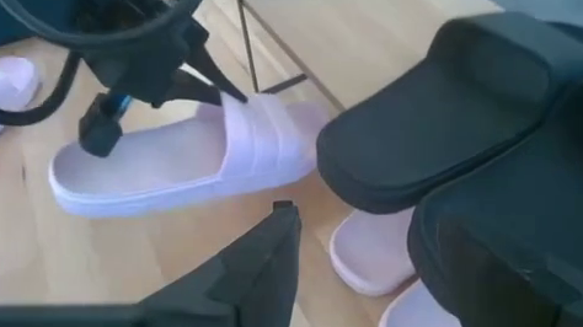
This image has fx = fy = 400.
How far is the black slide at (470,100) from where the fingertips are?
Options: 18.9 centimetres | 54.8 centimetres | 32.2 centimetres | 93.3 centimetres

18.9 centimetres

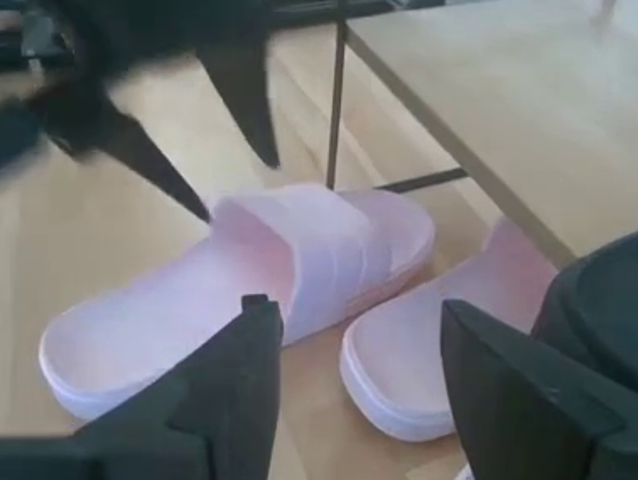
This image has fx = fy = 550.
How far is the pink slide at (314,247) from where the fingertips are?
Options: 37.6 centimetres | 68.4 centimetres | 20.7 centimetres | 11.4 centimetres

20.7 centimetres

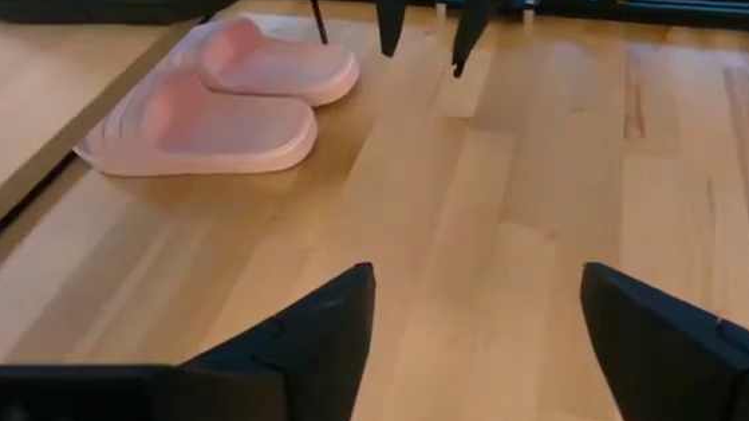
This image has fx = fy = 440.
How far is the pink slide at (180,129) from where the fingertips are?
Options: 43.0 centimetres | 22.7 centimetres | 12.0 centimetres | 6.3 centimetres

43.0 centimetres

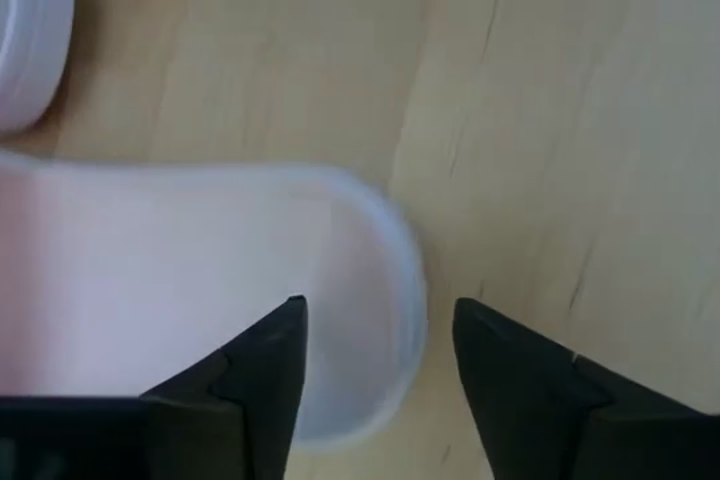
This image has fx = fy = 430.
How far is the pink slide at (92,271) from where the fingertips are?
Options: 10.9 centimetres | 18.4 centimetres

10.9 centimetres

